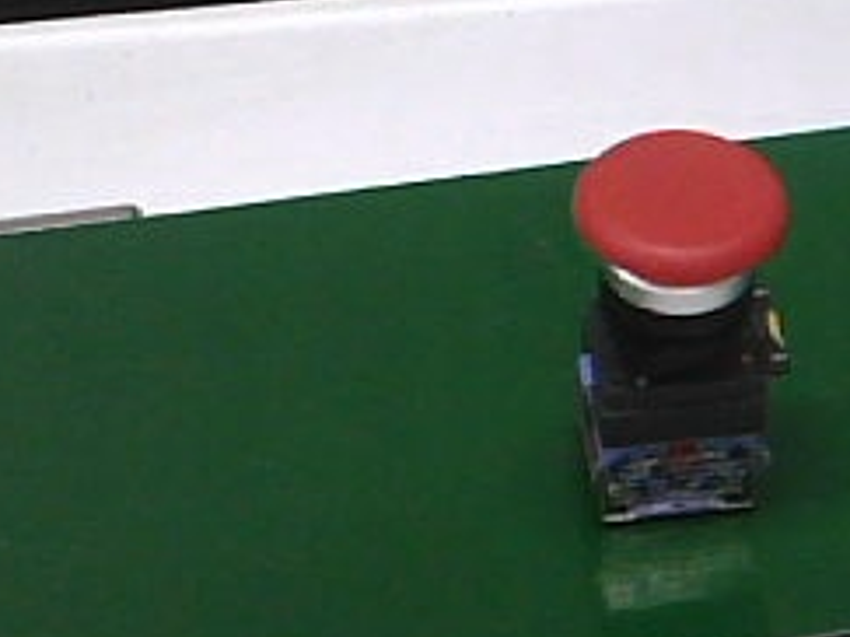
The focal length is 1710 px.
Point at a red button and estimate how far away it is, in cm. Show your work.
Position in the image: (687, 211)
Edges: (575, 208), (788, 208)
Span in the image = 788 − 575 = 213 px
Real span ≈ 3.6 cm
Distance from the camera = focal length × real span ÷ span in the image = 1710 × 3.6 ÷ 213 = 28.9 cm
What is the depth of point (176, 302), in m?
0.389
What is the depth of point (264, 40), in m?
0.566
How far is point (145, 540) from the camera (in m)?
0.343
